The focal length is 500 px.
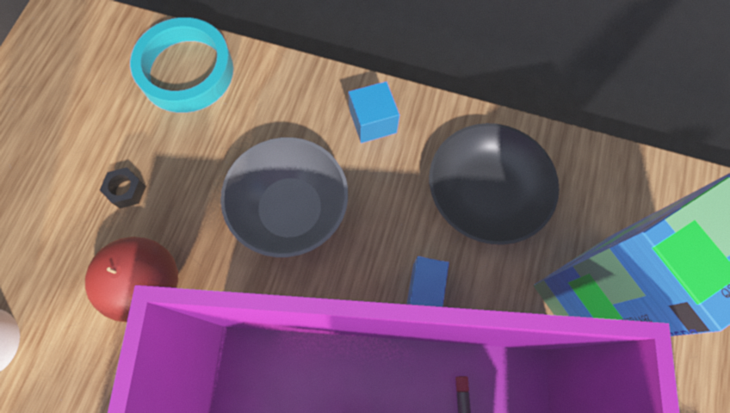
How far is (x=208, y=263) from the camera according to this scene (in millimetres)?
456

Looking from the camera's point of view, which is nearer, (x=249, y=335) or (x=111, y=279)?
(x=111, y=279)

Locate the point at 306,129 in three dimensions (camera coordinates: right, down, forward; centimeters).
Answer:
(-5.9, -7.8, 50.0)

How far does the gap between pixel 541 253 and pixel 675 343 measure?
0.450 feet

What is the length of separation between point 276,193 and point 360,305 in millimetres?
223

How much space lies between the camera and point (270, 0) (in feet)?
1.987

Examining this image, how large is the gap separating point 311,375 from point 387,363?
0.218 feet

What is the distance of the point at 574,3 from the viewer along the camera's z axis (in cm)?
47.4

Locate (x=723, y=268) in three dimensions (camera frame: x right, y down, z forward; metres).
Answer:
(0.197, 0.034, 0.272)

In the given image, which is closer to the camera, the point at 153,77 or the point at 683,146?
the point at 153,77

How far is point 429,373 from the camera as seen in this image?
42.5 centimetres

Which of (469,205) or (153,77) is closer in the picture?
(469,205)

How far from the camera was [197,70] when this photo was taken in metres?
0.519

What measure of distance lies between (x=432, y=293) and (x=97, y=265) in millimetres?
269

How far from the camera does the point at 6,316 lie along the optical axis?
0.430 meters

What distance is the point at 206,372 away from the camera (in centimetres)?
39.3

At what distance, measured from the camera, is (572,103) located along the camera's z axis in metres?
0.616
